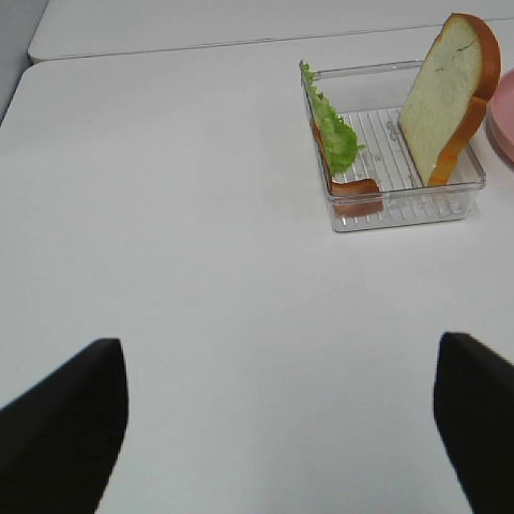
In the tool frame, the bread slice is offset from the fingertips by 0.150 m to the right, 0.007 m up and 0.370 m forward.
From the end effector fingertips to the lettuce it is 0.416 m.
